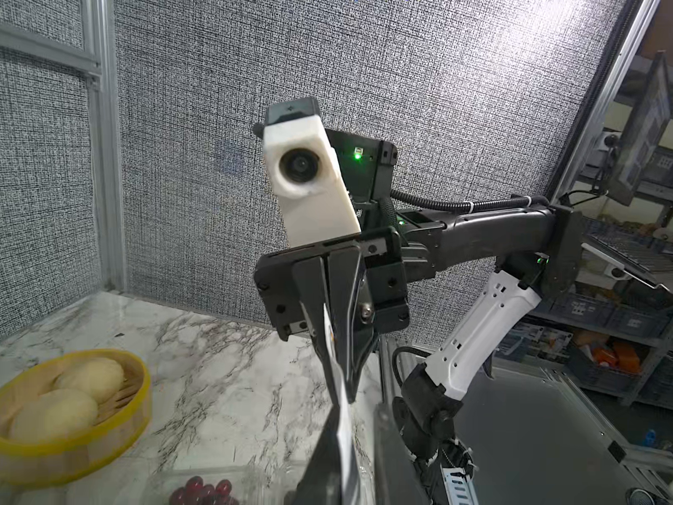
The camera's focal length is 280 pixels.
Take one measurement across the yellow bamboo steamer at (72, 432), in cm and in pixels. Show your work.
True span ≈ 16.0 cm
Endpoints: (46, 361), (88, 473)
Span in pixels = sqrt((88 - 46)^2 + (473 - 361)^2) = 120 px
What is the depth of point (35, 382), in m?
0.376
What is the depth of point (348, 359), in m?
0.129
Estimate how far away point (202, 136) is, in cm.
61.7
